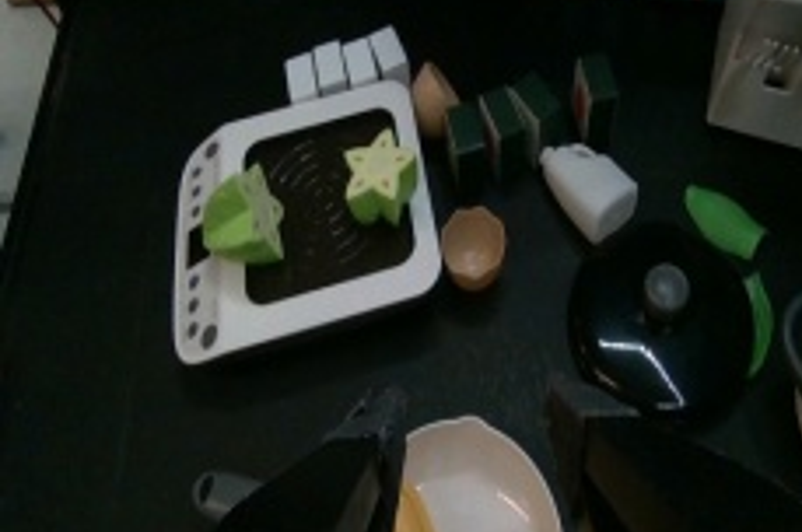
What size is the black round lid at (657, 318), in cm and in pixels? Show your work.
Real size ≈ 10.7 cm
Opposite edges: (569, 318), (751, 318)
Size in the image = 751 - 569 = 182 px
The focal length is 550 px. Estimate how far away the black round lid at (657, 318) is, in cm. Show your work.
Distance = focal length · real size / size in the image = 550 · 10.7 / 182 = 32.3 cm
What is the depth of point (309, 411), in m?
0.338
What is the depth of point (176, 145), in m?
0.457
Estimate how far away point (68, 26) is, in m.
0.549
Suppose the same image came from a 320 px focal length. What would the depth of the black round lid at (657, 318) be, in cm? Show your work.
Distance = focal length · real size / size in the image = 320 · 10.7 / 182 = 18.8 cm
